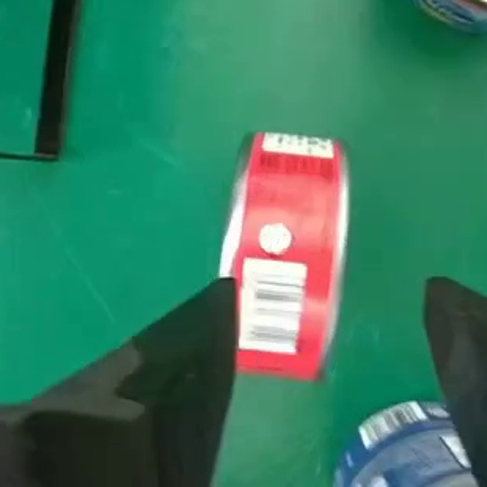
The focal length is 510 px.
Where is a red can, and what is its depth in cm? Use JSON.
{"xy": [286, 255], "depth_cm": 13.9}
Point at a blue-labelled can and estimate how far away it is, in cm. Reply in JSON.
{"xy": [409, 448], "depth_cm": 19.5}
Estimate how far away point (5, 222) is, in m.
0.22
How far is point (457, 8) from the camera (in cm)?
19.0
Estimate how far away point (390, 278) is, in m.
0.23
